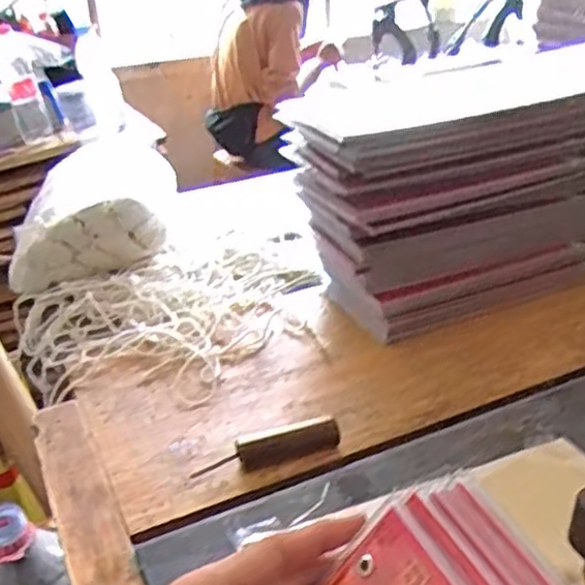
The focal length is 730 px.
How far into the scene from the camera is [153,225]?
699 mm

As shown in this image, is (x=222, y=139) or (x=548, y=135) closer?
(x=548, y=135)

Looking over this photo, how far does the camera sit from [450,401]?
1.710 feet

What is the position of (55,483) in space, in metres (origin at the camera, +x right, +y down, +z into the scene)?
(-0.150, 0.121, 0.466)

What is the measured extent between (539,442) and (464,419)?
0.169 ft

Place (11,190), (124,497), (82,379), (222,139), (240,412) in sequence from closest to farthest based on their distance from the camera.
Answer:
(124,497), (240,412), (82,379), (11,190), (222,139)

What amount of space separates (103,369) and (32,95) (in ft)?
3.828

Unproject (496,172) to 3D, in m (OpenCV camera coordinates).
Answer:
(0.164, -0.096, 0.584)

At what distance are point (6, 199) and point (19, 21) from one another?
141.2cm

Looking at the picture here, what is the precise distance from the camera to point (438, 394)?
52.6 cm

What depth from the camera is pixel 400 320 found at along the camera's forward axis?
1.897 feet

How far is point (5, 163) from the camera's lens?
4.943 feet

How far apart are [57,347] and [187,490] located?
0.783 feet

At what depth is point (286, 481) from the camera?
45.2 centimetres

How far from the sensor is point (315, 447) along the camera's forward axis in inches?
18.42

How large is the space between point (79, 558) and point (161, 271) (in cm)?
33.5

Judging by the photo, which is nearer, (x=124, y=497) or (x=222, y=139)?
(x=124, y=497)

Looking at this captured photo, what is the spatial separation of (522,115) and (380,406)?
26.2cm

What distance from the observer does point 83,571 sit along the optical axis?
1.313 feet

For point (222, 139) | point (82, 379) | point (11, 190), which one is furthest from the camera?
point (222, 139)

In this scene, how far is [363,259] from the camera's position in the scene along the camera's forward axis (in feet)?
1.849

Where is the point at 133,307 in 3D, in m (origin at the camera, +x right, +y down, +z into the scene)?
(-0.137, 0.013, 0.638)

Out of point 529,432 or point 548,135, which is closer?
point 529,432
